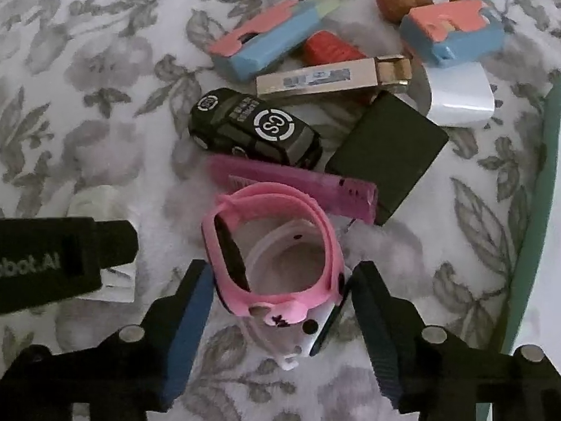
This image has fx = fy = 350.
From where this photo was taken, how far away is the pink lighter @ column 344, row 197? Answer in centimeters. 13.9 cm
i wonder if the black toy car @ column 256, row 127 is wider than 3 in nope
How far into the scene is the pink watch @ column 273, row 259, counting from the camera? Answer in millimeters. 141 mm
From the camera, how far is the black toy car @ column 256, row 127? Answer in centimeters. 15.9 cm
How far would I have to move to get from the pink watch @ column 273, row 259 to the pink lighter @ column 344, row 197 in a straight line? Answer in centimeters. 3.9 cm
